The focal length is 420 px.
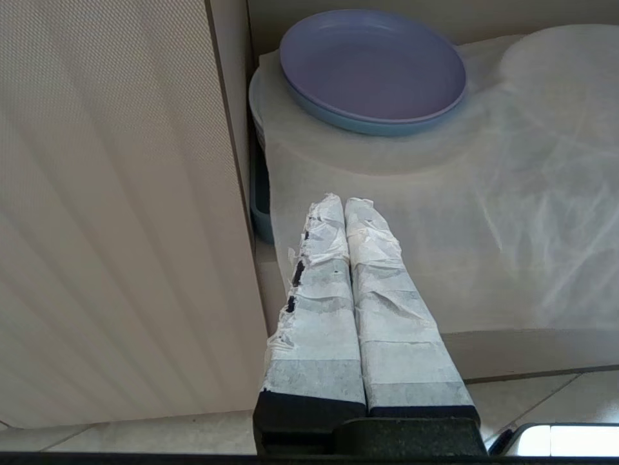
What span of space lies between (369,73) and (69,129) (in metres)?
0.308

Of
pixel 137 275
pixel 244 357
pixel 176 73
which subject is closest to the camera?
pixel 176 73

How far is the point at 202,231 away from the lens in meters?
0.345

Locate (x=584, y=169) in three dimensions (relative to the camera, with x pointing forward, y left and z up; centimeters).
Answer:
(38.3, -25.2, 5.8)

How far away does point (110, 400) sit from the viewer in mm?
638

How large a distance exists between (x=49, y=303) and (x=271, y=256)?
23.4 centimetres

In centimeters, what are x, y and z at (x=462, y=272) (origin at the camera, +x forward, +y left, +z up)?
(40.3, -14.7, -3.8)

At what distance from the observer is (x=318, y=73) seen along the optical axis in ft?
1.440

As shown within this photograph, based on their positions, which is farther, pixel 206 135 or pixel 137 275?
pixel 137 275

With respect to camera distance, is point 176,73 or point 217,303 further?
point 217,303

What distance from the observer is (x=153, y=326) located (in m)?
0.465

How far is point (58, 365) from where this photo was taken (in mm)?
530

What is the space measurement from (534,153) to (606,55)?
20.8cm

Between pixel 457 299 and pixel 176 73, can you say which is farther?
pixel 457 299

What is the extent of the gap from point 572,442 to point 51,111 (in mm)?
554

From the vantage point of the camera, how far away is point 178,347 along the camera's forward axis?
507 millimetres

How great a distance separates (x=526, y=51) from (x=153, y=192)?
46.2 centimetres

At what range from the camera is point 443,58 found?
46.4cm

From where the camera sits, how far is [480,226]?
37.3cm

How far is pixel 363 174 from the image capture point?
1.183 feet

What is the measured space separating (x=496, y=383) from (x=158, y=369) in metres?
0.548

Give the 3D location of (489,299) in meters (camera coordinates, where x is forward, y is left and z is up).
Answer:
(0.435, -0.187, -0.070)

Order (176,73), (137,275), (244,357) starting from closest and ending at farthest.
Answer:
(176,73) < (137,275) < (244,357)
